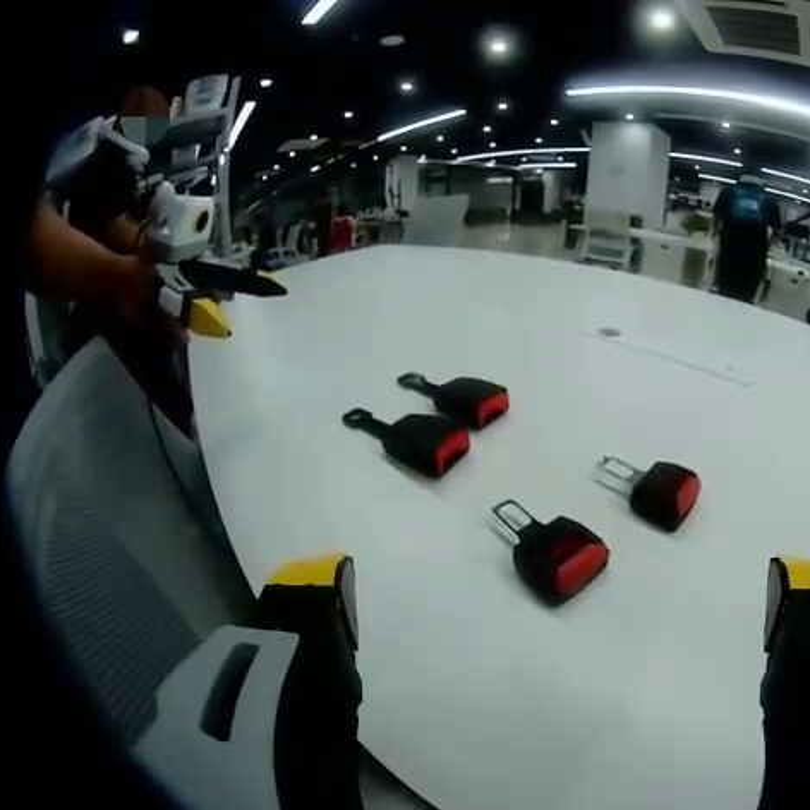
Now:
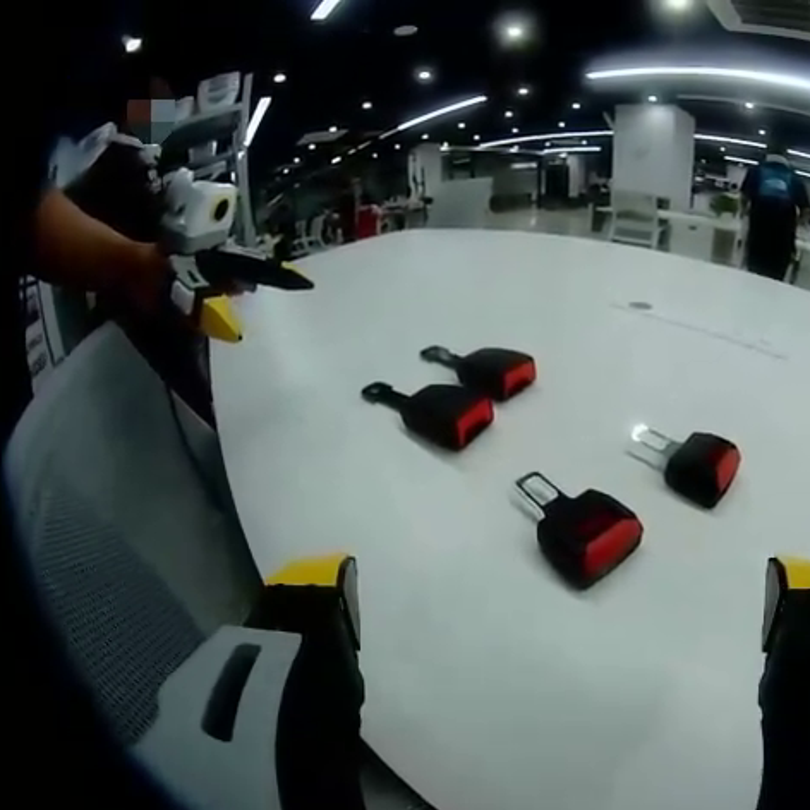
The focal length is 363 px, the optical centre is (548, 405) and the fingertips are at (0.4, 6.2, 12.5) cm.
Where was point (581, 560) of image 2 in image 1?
[553, 581]
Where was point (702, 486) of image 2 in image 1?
[664, 512]
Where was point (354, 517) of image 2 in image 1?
[338, 536]
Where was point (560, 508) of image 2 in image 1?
[533, 534]
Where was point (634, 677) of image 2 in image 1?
[602, 685]
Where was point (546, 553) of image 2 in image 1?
[521, 574]
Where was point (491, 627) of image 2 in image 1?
[472, 641]
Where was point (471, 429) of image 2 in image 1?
[448, 458]
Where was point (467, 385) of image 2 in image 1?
[444, 414]
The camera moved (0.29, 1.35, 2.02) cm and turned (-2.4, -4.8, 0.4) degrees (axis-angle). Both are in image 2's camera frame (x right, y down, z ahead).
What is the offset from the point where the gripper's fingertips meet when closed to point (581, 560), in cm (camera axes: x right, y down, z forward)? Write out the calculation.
Match in image 1: (553, 581)
Lens distortion: small
With the camera's turn undone = (553, 581) rotated by (2.4, 4.8, -0.4) degrees = (584, 563)
Parallax in x = 584 - 581 = 3 px, too small to triangulate
Estimated depth: about 18.3 cm
Right of the camera: about 1.8 cm
Down from the camera: about 8.4 cm
Offset = (right, down, depth) - fingertips = (1.8, 8.4, 18.3) - (0.4, 6.2, 12.5) = (1.4, 2.2, 5.8) cm
Is that point where the fingertips would close? no
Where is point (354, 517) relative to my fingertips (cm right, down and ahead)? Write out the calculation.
Match in image 1: (338, 536)
Lens distortion: too large to triangulate
Estimated depth: about 22.9 cm
Right of the camera: about -14.1 cm
Down from the camera: about 8.2 cm
Offset = (right, down, depth) - fingertips = (-14.1, 8.2, 22.9) - (0.4, 6.2, 12.5) = (-14.5, 2.0, 10.4) cm
Is that point where the fingertips would close? no
